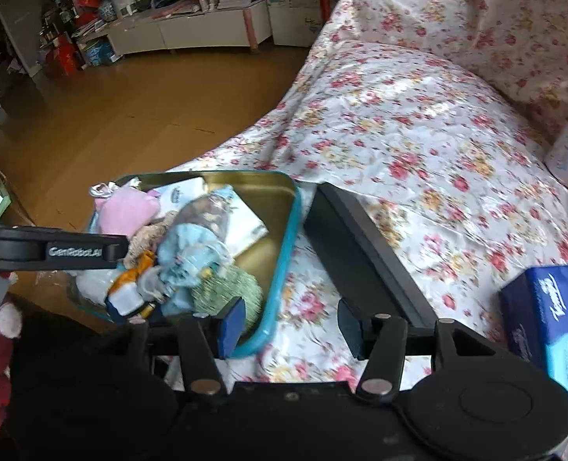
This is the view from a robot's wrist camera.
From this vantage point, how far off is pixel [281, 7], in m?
It's 1.216 meters away.
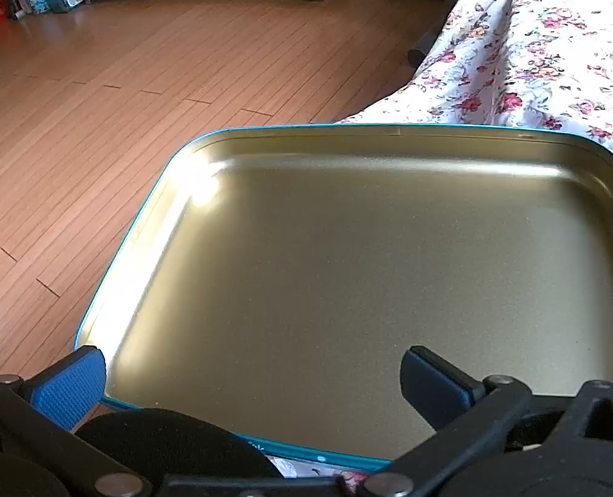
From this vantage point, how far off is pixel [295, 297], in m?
It's 0.262 meters away.
